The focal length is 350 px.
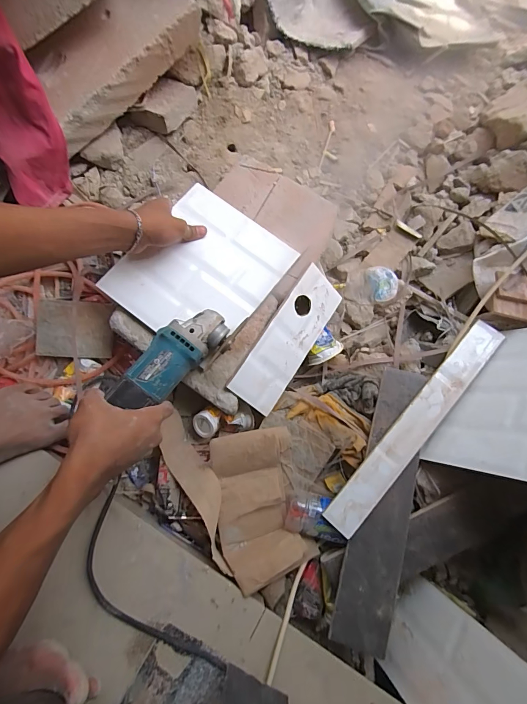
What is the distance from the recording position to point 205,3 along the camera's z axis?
69.6cm

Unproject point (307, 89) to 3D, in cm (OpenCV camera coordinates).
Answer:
(10.0, -59.2, 78.6)

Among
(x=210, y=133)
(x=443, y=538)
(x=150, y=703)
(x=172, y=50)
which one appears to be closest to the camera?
(x=150, y=703)

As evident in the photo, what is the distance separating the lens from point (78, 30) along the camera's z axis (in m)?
0.571

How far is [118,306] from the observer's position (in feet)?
1.821

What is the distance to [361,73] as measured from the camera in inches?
31.66

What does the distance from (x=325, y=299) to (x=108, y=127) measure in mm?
501

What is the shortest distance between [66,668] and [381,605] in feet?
1.266

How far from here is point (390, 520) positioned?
50.7cm

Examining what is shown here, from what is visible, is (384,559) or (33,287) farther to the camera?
(33,287)

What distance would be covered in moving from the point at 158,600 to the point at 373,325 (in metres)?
0.550

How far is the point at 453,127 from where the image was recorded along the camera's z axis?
76.1 centimetres

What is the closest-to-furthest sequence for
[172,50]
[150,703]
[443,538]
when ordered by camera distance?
[150,703] → [443,538] → [172,50]

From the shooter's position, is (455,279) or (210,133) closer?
(455,279)

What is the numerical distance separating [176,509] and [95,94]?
68.0cm

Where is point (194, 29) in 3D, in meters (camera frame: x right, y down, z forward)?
(-0.118, -0.550, 0.594)

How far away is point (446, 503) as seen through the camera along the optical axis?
19.93 inches

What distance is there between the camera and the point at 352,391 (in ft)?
1.897

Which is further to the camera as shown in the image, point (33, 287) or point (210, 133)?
point (210, 133)

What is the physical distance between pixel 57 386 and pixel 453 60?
3.502 ft

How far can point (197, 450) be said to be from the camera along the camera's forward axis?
57.6cm

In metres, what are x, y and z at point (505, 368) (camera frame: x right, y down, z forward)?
(0.360, 0.025, 0.519)

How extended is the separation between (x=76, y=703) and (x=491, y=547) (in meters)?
0.547
